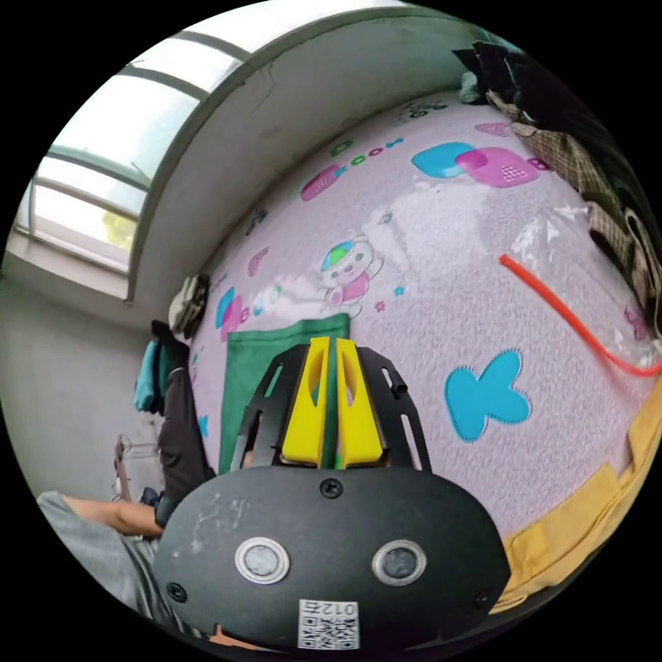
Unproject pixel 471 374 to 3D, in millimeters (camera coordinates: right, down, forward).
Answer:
(154, 39, 173)

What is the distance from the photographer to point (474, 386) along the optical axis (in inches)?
6.62

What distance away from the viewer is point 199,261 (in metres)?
0.95

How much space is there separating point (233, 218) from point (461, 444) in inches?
43.74

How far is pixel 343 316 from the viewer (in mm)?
288

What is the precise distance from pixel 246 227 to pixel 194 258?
1.634 feet

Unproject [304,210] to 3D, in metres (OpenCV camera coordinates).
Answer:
(-0.066, -0.338, 0.449)

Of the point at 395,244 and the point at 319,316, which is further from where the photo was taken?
the point at 319,316

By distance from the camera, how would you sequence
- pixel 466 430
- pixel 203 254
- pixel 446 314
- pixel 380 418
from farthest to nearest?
pixel 203 254, pixel 446 314, pixel 466 430, pixel 380 418

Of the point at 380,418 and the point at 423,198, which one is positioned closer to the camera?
the point at 380,418

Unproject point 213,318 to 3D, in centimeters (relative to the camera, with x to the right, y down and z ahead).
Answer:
(-43.6, -7.0, 65.0)

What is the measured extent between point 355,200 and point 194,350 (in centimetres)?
84.3

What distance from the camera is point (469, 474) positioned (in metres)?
0.14

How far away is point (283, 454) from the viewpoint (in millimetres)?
58

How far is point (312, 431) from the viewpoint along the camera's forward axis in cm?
6.6

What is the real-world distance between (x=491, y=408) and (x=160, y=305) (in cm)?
189.5

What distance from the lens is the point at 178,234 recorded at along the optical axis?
744 mm

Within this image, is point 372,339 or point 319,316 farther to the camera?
point 319,316

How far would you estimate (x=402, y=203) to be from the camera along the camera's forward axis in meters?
0.28

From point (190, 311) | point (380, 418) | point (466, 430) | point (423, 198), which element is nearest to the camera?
point (380, 418)

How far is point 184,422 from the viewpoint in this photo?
1.768ft

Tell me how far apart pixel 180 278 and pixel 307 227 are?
1125 millimetres

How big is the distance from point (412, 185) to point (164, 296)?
1.63 meters
